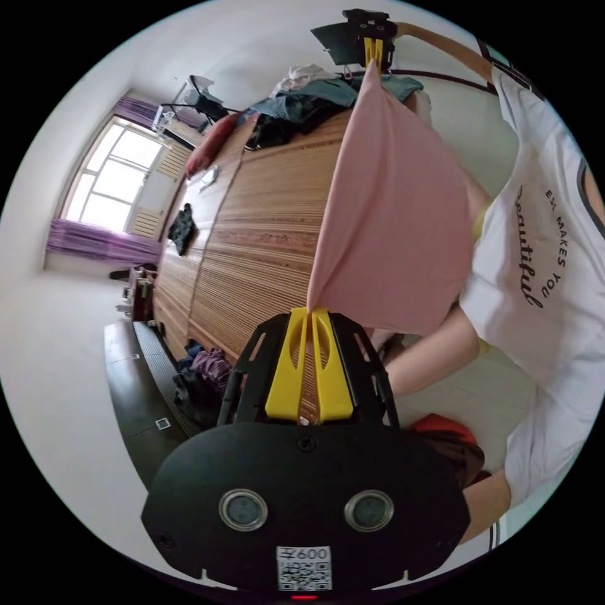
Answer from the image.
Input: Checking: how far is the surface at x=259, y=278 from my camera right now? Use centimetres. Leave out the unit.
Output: 133.0
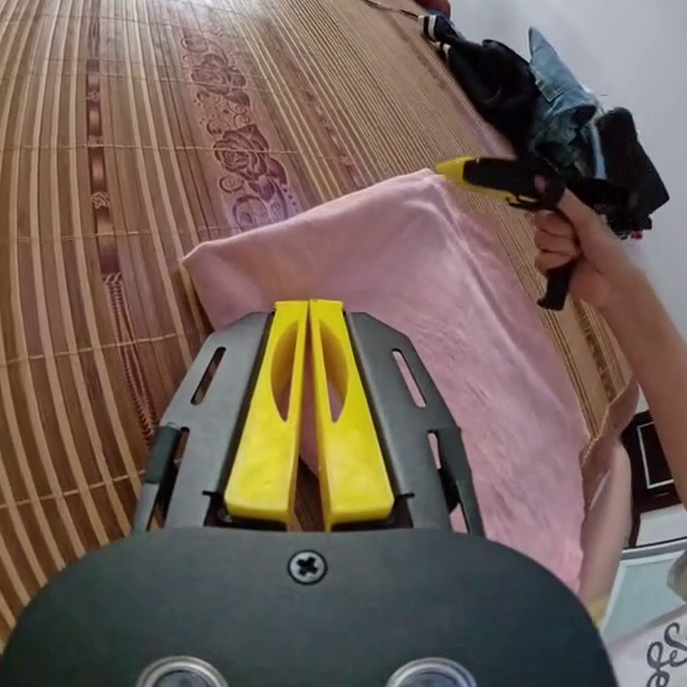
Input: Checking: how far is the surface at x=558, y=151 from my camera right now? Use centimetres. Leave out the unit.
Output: 118.8
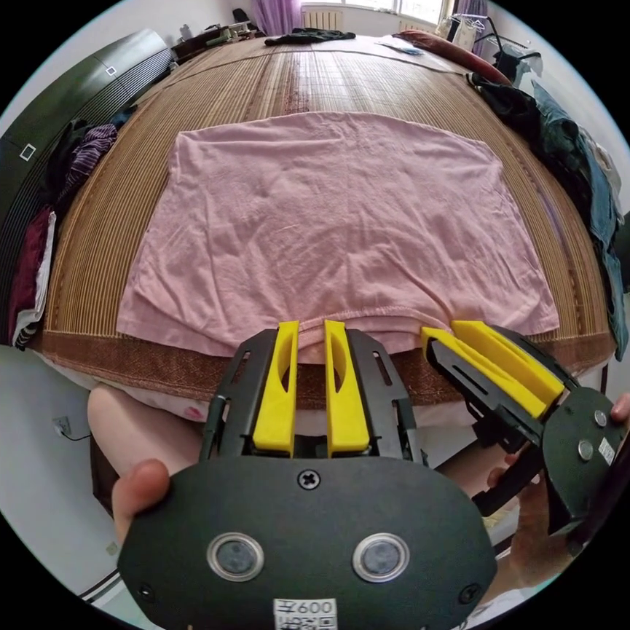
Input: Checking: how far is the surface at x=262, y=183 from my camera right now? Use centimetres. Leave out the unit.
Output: 41.5
